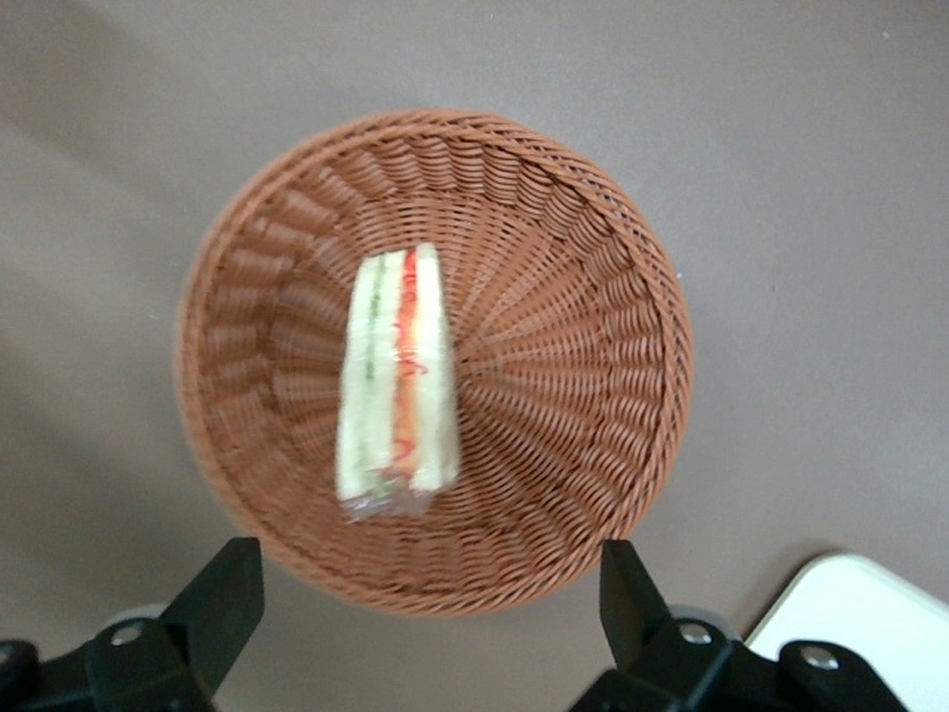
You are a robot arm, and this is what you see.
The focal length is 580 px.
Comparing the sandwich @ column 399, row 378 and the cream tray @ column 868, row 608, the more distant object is the cream tray.
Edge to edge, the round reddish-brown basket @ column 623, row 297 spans 28.9 cm.
